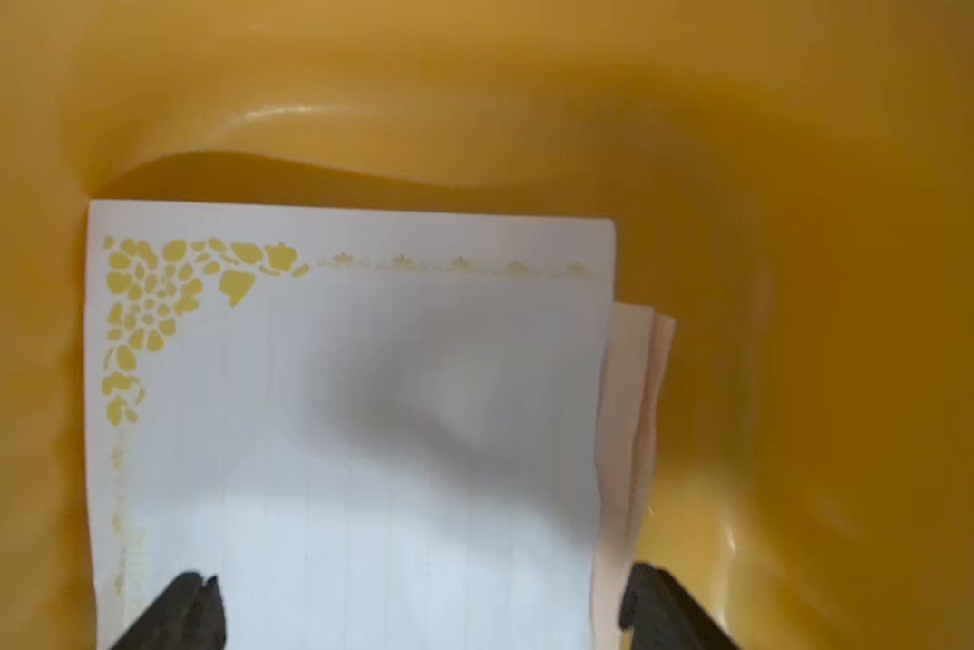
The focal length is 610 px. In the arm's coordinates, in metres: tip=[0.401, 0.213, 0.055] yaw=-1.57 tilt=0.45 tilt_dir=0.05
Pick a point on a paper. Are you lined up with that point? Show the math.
Paper: pixel (351, 457)
Where the gripper would land: (430, 547)
Error right in the image ≈ -0.015 m
Error up in the image ≈ 0.015 m
Image right, in the arm's axes = (cos(yaw), sin(yaw)) = (cos(-1.57), sin(-1.57)) = (0.001, -1.000)
Image up, in the arm's axes = (-sin(yaw), cos(yaw)) = (1.000, 0.001)
Move = error right × image right + error up × image up = -0.015 × (0.001, -1.000) + 0.015 × (1.000, 0.001) = (0.015, 0.015) m
Goal = tip + move = (0.401, 0.213) + (0.015, 0.015) = (0.416, 0.228) m
Length of the move = √(0.015² + 0.015²) = 0.021 m
Lined up (within 0.02 m)? 0.021 ≥ 0.02, so no
